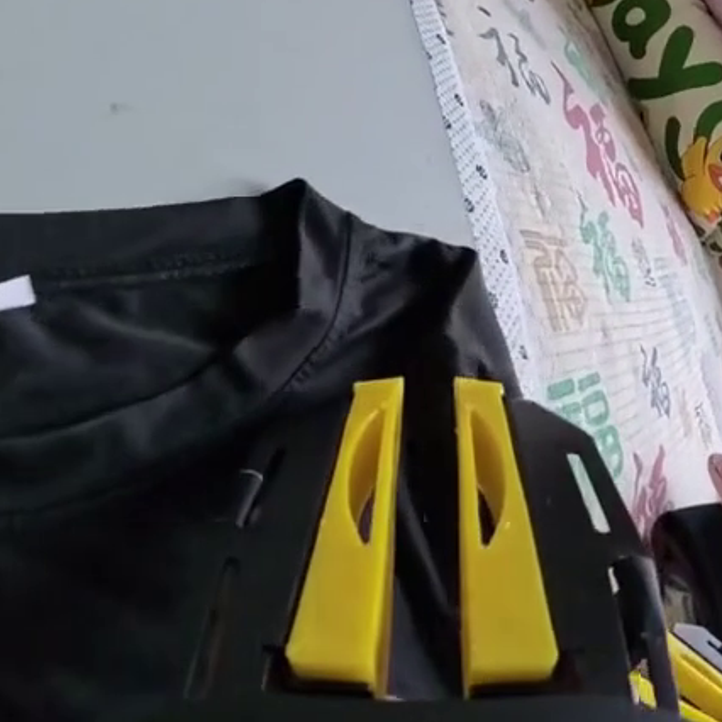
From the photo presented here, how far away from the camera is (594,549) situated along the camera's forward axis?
2.76 inches

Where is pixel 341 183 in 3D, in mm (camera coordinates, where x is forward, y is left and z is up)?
(208, 10, 80)

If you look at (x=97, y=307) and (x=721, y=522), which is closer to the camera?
(x=97, y=307)

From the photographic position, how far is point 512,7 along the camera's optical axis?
1.490ft

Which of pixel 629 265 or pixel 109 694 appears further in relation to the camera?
pixel 629 265

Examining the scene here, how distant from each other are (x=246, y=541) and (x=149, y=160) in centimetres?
13.5

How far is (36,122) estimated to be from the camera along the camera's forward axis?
0.415 feet

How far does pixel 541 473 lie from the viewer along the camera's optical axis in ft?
0.28

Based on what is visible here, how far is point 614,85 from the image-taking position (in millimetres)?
690

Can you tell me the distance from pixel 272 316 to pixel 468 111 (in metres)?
0.24

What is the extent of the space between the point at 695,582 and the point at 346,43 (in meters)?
0.45

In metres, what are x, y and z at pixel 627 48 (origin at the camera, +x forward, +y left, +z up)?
(0.736, -0.511, 0.639)

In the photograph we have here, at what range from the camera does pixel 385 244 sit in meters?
0.19

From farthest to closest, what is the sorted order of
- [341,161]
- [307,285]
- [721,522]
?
[721,522]
[341,161]
[307,285]

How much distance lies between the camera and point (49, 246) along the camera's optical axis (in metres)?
0.12

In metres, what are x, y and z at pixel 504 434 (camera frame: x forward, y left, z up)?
(0.098, -0.031, -0.016)

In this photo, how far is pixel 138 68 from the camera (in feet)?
0.51

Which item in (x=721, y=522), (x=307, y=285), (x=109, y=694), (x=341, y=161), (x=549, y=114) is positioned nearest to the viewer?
(x=109, y=694)

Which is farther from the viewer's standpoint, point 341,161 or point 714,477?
point 714,477

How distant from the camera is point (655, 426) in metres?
0.38

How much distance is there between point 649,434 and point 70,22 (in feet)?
1.57

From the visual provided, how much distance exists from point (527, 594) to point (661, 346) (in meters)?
0.49

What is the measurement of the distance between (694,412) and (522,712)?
1.944 feet
